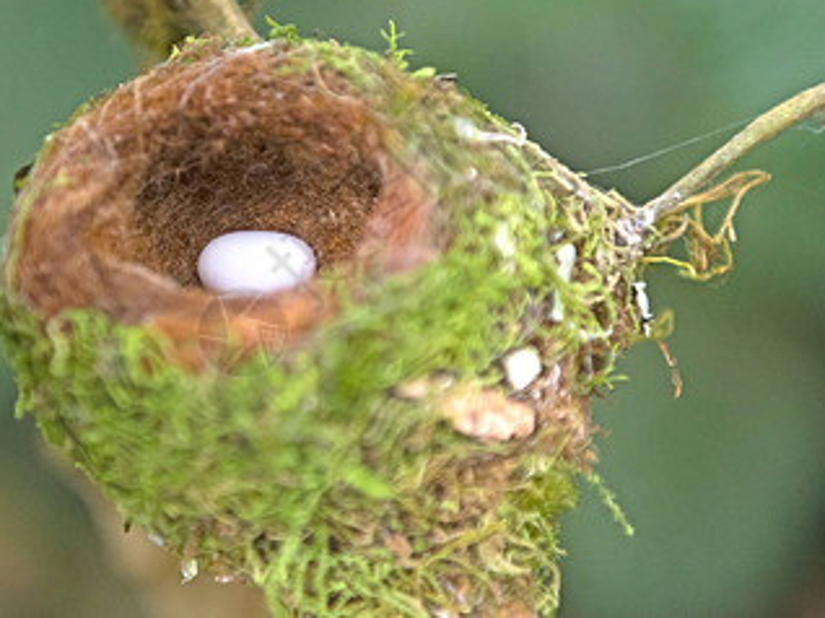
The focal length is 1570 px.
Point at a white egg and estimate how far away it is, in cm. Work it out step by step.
Pixel: (255, 263)
Edges: (198, 266), (312, 258)
Size in the image = √((312 - 198)² + (266 - 258)²) = 114 px
True size ≈ 1.3 cm
Distance from the camera = focal length × true size / size in the image = 1570 × 1.3 / 114 = 17.9 cm
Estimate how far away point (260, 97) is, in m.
0.163
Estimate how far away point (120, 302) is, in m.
0.142
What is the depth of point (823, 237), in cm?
21.4
